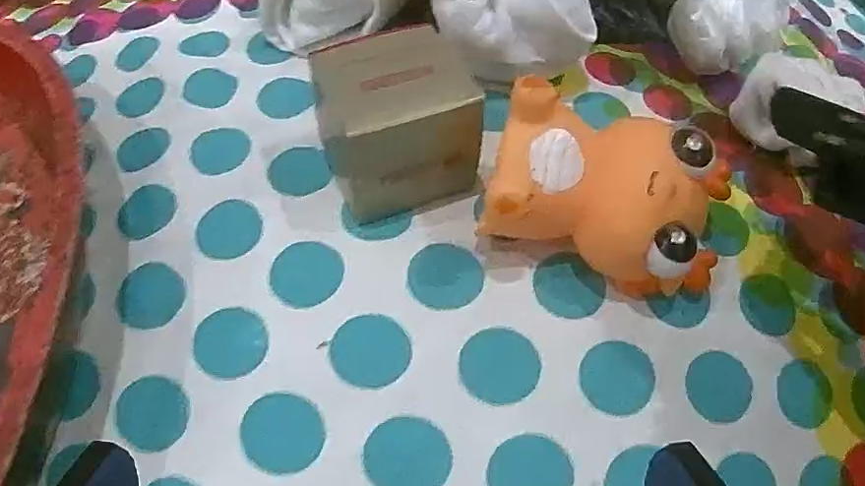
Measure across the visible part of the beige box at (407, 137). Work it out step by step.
True size ≈ 5.8 cm
Endpoints: (378, 33), (426, 203)
Apparent size = sqrt((426 - 378)^2 + (203 - 33)^2) = 177 px
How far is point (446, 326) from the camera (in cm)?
18.1
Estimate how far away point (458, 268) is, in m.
0.19
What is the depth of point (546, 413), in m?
0.17
